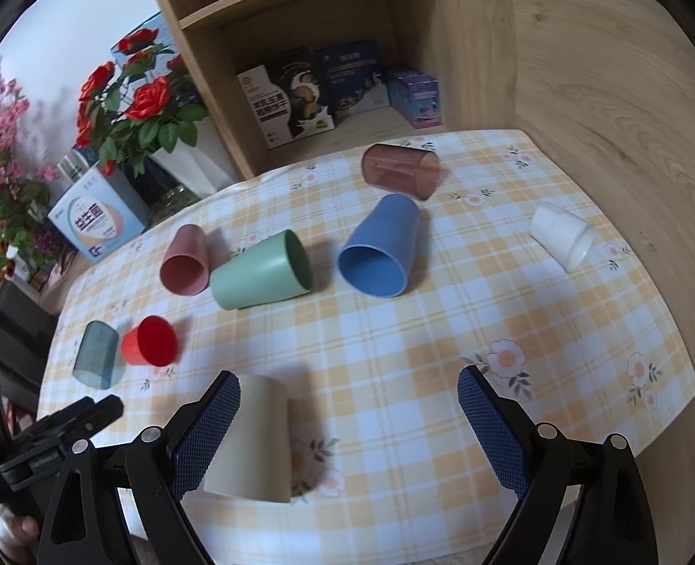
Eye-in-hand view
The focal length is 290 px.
Between the surface at (297, 427) and the surface at (337, 120), the nearer to the camera turns out to be the surface at (297, 427).
Between the surface at (561, 345) and the surface at (148, 127), the nearer to the camera turns out to be the surface at (561, 345).
Between the surface at (513, 238) and the surface at (411, 92), the nearer to the camera turns out to be the surface at (513, 238).
The surface at (481, 195) appears at a camera distance of 0.362 m.
